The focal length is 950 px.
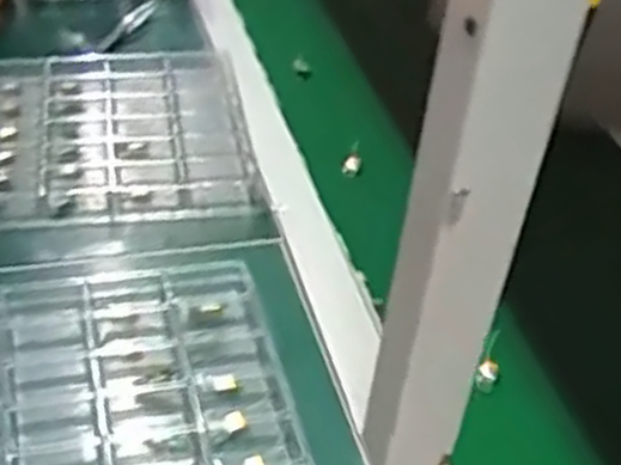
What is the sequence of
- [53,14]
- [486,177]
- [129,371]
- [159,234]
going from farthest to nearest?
[53,14], [159,234], [129,371], [486,177]

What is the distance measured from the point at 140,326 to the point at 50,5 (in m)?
0.541

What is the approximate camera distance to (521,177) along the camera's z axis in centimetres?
43.5

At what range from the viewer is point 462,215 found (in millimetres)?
438

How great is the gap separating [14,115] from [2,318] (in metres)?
0.265

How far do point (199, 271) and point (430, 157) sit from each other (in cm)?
28.0

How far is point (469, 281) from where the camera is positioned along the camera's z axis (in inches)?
18.47

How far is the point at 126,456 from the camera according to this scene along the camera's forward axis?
0.555m

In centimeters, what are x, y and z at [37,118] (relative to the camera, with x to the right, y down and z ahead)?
(-23.8, -9.8, 82.2)

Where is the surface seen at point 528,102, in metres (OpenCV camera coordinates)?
(0.089, -0.052, 0.411)

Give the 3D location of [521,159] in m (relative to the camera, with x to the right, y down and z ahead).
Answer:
(0.090, -0.030, 0.428)

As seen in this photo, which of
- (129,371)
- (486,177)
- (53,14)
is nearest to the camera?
(486,177)

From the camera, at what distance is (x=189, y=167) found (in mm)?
778

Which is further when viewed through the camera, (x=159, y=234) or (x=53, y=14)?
(x=53, y=14)

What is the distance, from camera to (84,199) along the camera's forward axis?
74.4 centimetres

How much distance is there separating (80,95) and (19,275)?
9.51 inches

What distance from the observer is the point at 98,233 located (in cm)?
73.3

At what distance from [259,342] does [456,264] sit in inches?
7.89

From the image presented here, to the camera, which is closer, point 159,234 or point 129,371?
point 129,371

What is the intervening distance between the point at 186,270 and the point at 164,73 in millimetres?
292

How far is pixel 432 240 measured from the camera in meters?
0.449

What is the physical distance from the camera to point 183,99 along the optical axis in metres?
0.851
